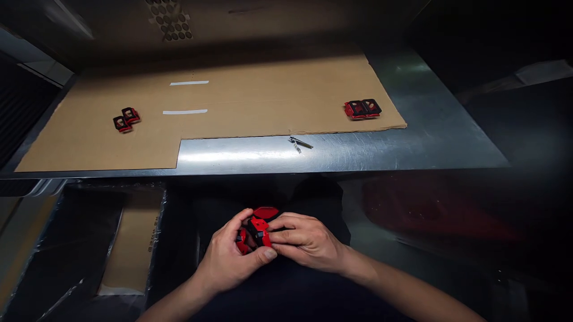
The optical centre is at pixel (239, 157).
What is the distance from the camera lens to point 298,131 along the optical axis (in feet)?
1.142

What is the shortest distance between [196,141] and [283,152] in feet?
0.722

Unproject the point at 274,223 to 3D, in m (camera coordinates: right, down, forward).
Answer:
(0.055, 0.139, 0.225)

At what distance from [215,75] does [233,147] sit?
13.55 inches

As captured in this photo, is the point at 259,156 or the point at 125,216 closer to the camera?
the point at 259,156

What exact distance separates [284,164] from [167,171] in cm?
28.1

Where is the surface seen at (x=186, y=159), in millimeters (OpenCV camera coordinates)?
(-133, 4, 352)

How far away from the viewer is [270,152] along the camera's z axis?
335 mm

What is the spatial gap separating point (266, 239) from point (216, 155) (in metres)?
0.235

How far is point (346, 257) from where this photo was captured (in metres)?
0.197

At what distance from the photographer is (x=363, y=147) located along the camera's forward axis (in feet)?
1.054

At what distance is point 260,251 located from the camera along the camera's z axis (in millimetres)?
181

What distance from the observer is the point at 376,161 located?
308mm

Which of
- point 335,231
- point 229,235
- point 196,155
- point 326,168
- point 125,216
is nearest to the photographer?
point 229,235

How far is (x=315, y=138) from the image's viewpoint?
0.338m

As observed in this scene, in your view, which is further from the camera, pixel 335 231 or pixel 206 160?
pixel 335 231

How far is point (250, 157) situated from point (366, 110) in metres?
0.311

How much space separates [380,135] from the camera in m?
0.331

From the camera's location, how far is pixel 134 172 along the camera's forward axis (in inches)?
13.90

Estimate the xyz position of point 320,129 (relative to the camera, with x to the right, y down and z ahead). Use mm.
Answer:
(198, -92, 344)

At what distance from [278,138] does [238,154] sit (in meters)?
0.110

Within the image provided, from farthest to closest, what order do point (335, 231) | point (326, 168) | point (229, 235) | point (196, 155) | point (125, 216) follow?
point (125, 216), point (335, 231), point (196, 155), point (326, 168), point (229, 235)

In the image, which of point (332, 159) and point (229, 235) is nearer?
point (229, 235)
